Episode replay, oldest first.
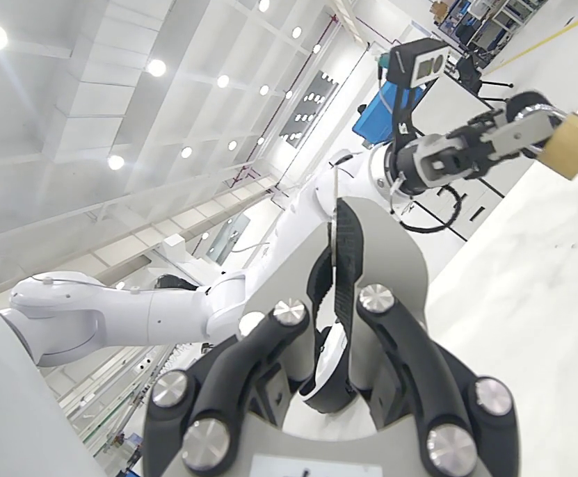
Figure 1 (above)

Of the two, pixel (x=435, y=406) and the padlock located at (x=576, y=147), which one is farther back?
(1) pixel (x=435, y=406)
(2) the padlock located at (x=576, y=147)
(2) the padlock located at (x=576, y=147)
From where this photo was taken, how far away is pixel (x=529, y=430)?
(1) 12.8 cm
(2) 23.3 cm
(2) 23.3 cm
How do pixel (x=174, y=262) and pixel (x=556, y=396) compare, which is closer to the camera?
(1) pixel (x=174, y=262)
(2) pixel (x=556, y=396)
(2) pixel (x=556, y=396)
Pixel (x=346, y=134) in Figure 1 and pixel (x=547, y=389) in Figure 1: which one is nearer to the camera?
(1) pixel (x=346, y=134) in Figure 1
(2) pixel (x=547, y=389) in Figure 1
(2) pixel (x=547, y=389) in Figure 1
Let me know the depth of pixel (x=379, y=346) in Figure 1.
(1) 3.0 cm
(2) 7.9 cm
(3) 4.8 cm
(2) 7.9 cm
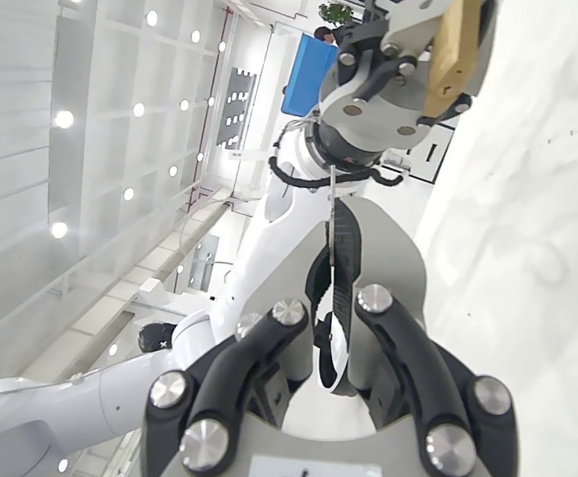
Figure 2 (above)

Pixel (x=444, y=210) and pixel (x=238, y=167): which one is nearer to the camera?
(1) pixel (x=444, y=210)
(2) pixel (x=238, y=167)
(1) pixel (x=444, y=210)
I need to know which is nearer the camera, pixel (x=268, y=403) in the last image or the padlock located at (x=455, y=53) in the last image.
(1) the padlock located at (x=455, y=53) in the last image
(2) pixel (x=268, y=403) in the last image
(2) pixel (x=268, y=403) in the last image
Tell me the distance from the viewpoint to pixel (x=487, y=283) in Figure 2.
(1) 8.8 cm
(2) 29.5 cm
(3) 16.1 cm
(2) 29.5 cm
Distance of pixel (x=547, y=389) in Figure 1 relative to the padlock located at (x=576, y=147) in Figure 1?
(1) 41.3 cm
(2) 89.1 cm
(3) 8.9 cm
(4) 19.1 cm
(4) 19.1 cm
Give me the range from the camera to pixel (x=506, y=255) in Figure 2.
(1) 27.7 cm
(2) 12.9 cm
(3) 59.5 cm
(1) 27.7 cm
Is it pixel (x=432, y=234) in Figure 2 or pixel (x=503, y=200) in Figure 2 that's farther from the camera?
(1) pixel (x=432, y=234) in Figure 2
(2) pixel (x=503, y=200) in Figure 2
(1) pixel (x=432, y=234) in Figure 2
